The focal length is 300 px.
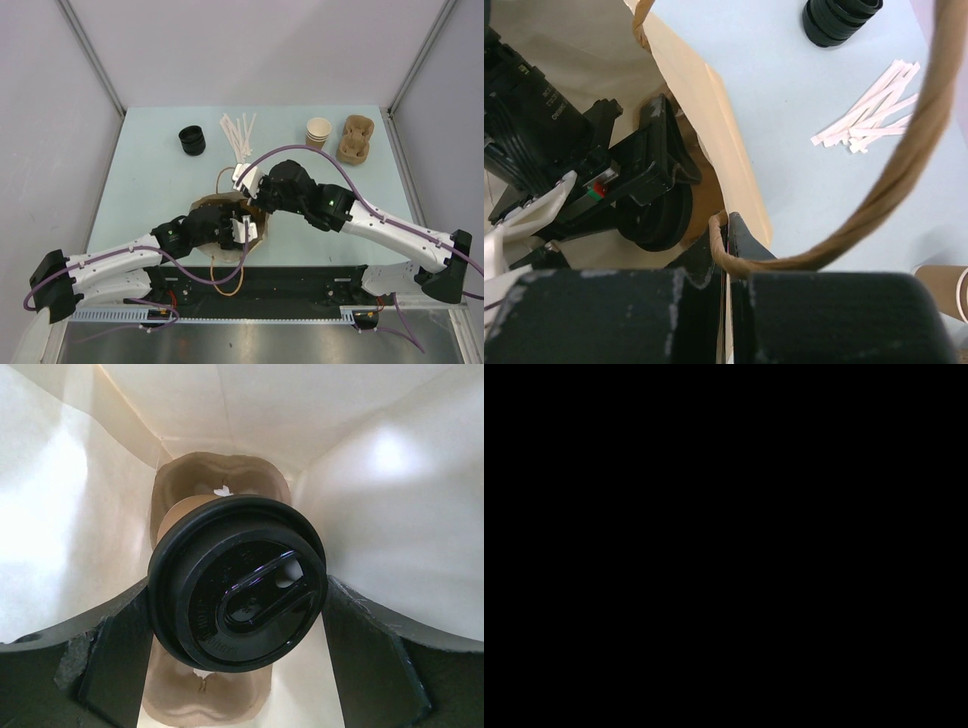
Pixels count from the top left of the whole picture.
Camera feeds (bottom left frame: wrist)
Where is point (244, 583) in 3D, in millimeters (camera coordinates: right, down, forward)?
(0, 14, 121)

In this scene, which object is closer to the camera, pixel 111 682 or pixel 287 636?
pixel 111 682

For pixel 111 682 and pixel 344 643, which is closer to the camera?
pixel 111 682

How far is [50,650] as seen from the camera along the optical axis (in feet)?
0.211

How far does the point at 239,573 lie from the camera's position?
12.2 centimetres

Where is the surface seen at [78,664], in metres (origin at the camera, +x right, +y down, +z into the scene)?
(-0.043, 0.030, 0.075)

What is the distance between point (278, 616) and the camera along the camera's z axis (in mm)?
130

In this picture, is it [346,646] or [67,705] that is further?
[346,646]

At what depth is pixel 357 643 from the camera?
10.2 centimetres

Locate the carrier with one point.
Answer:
(219, 478)

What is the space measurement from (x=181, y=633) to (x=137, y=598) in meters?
0.022

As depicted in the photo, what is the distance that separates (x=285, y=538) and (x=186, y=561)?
4.1cm

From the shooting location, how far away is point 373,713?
91 millimetres

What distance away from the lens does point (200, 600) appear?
0.386 feet

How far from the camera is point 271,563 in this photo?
0.123 m

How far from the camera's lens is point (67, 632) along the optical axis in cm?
8.1

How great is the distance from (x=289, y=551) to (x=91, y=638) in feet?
0.257
